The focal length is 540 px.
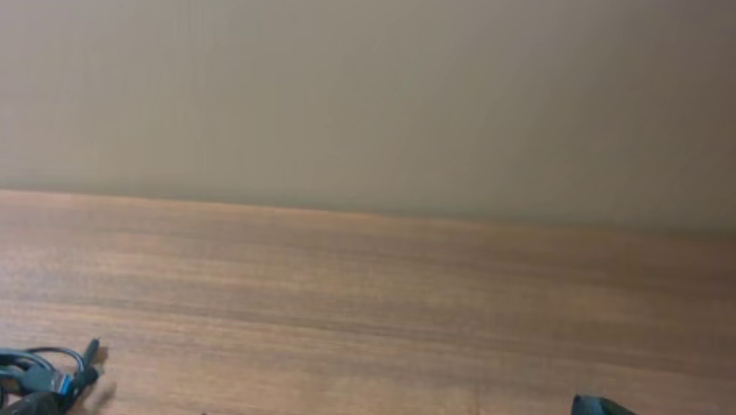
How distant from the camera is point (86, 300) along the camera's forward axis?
0.434m

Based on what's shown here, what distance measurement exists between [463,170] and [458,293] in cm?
18.9

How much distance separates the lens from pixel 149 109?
24.05 inches

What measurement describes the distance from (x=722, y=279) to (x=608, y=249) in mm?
101

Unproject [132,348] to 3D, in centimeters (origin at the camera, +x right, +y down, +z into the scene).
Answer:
(-17.7, 10.6, 38.3)

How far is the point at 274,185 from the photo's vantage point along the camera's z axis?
64.4 centimetres

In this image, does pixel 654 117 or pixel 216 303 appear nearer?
pixel 216 303

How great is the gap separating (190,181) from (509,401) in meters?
0.451

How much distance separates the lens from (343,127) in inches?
24.16

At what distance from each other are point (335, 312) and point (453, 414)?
5.38 inches

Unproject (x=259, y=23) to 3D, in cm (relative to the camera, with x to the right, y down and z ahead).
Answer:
(-11.8, -19.7, 57.2)

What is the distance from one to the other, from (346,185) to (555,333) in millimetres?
297

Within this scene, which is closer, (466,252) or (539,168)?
(466,252)

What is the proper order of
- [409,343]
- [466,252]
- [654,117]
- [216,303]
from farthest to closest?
[654,117] → [466,252] → [216,303] → [409,343]

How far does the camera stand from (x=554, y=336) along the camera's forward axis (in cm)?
43.5

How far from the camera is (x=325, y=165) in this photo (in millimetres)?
632

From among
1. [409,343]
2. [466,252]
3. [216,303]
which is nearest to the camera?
[409,343]

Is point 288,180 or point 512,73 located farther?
point 288,180

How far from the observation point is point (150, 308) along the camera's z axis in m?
0.431

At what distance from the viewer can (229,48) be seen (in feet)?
1.911

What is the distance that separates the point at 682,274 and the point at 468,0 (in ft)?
1.128

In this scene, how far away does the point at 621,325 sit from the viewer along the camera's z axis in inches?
17.97

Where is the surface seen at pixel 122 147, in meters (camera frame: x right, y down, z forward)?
(-0.299, -0.074, 0.630)
